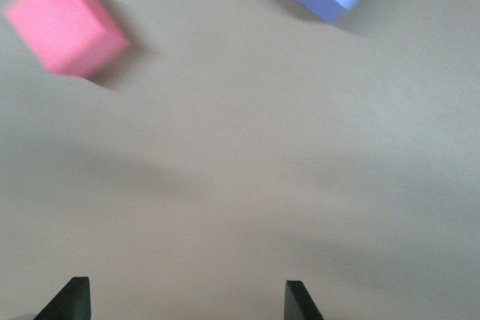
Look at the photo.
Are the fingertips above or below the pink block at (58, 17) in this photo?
below
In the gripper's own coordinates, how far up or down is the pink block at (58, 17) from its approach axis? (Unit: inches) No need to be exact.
7 in up
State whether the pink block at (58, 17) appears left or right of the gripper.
left
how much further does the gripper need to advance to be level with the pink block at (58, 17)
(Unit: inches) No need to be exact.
5 in
